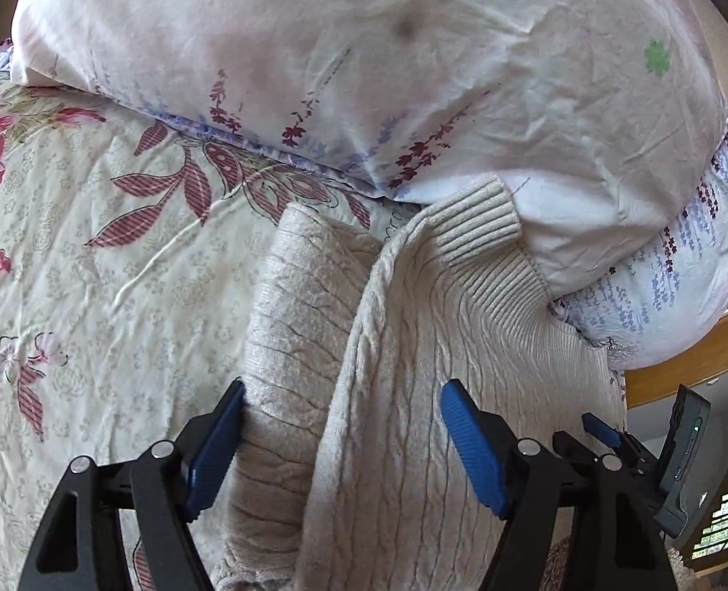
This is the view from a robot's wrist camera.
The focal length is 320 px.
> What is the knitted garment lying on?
A floral bedsheet
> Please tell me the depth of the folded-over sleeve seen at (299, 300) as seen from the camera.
4.6 inches
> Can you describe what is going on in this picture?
A gripper with blue-padded fingers is positioned over a beige cable-knit garment lying on a bed with a floral sheet. White pillows with a floral print are at the top. Part of another black device with a blue pad is visible on the right.
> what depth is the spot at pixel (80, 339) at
3.0 inches
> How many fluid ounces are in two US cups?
Two US cups equal 16 US fluid ounces.
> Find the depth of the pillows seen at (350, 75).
4.0 inches
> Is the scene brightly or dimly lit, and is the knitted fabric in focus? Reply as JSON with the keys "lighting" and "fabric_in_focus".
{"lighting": "bright", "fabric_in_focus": true}
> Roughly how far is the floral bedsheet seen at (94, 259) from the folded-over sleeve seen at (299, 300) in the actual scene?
3.4 inches
